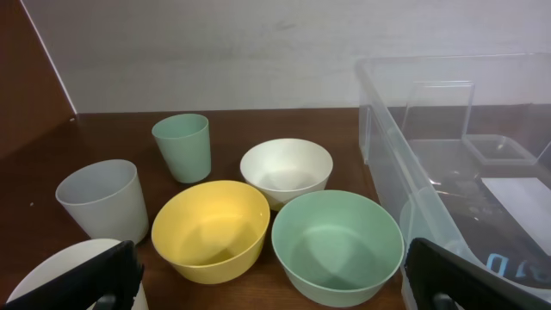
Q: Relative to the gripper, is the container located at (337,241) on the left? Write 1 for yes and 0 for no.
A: 0
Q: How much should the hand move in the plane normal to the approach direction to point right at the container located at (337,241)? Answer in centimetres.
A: 6.7 centimetres to the right; 14.7 centimetres down.
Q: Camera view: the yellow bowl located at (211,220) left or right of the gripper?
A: Left.
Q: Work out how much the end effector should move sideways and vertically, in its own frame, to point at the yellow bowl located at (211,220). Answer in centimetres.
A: 7.3 centimetres to the left; 13.2 centimetres down.
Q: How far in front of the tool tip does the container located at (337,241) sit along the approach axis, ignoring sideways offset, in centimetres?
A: Roughly 16.3 centimetres.
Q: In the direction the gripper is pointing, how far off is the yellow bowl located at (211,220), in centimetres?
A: Roughly 17.9 centimetres.
